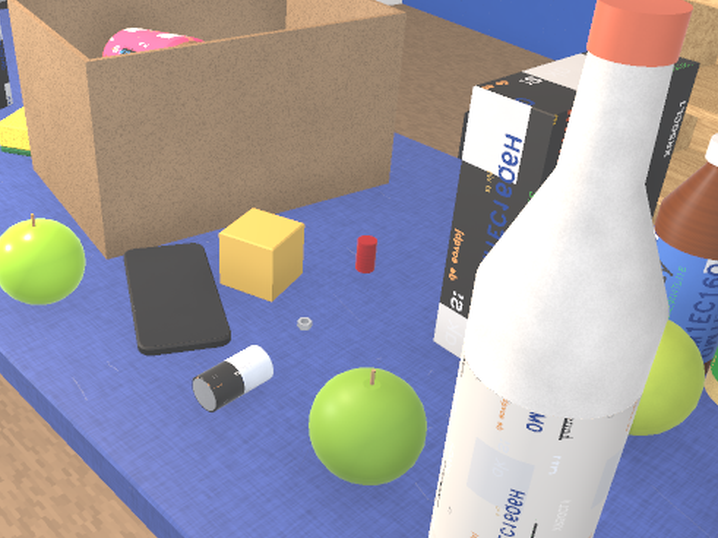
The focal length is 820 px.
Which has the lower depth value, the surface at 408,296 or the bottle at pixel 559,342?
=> The bottle at pixel 559,342
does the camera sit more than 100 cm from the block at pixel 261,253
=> No
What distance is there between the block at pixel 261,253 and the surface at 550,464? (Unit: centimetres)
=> Around 33.1 cm
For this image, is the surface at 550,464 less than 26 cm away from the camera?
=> No
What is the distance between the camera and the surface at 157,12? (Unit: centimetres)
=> Around 80.7 cm
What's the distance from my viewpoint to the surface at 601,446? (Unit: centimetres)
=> Around 34.4 cm
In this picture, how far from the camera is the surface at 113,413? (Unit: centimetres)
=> Around 52.4 cm
